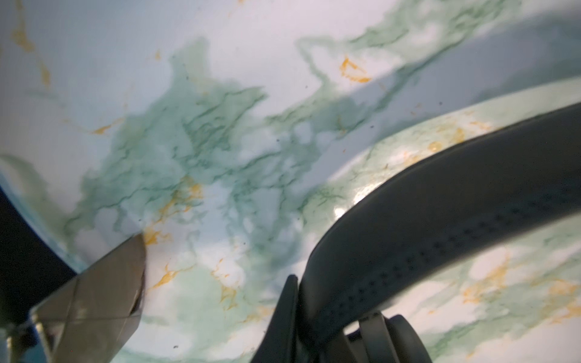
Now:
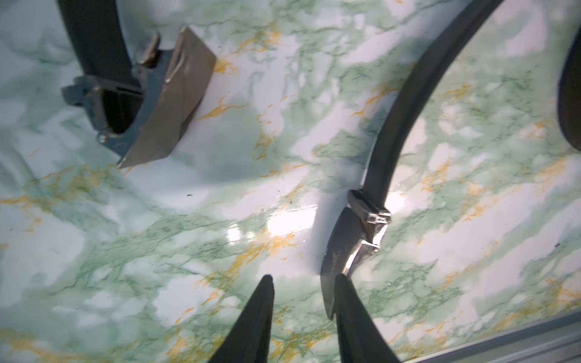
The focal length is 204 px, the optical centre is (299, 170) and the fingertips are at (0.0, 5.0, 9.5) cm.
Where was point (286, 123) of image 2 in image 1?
[246, 271]
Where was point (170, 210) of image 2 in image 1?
[164, 359]
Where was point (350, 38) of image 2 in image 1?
[297, 158]
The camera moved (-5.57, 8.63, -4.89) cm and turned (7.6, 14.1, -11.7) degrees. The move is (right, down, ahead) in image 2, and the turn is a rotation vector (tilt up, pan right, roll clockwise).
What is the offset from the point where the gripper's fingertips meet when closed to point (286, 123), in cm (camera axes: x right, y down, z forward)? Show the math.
Match in image 1: (246, 271)
Lens distortion: small
Without the rotation = (246, 271) rotated by (-7.6, -14.1, 11.7) degrees = (153, 301)
Shift in y = 301 - 123 = 178 px
Pixels from centre = 301 - 170 = 131 px
Depth = (focal length * move down - pixels from centre * move ahead) / shift = (204 * 8.63 - 131 * (-4.89)) / 178 = (1760.52 - (-640.59)) / 178 = 2401.11 / 178 = 13.5 cm
Right of the camera = (x - centre x) * depth / focal length = (286 - 299) * 13.5 / 204 = -0.9 cm
Down from the camera = (y - centre y) * depth / focal length = (123 - 170) * 13.5 / 204 = -3.1 cm
From the fingertips = (right, down, depth) - fingertips = (-0.9, -3.1, 13.5) - (0.0, 5.0, 9.5) = (-0.9, -8.1, 4.0) cm
Between the fingers? no
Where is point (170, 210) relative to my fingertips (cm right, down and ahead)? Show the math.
Match in image 1: (164, 359)
Lens distortion: small
Without the rotation = (164, 359) rotated by (-7.6, -14.1, 11.7) degrees = (-23, 433)
Shift in y = 433 - 210 = 223 px
Pixels from centre = 433 - 170 = 263 px
Depth = (focal length * move down - pixels from centre * move ahead) / shift = (204 * 8.63 - 263 * (-4.89)) / 223 = (1760.52 - (-1286.07)) / 223 = 3046.59 / 223 = 13.7 cm
Right of the camera ≈ -8.7 cm
Down from the camera ≈ 2.5 cm
From the fingertips = (right, down, depth) - fingertips = (-8.7, 2.5, 13.7) - (0.0, 5.0, 9.5) = (-8.7, -2.5, 4.2) cm
Between the fingers? no
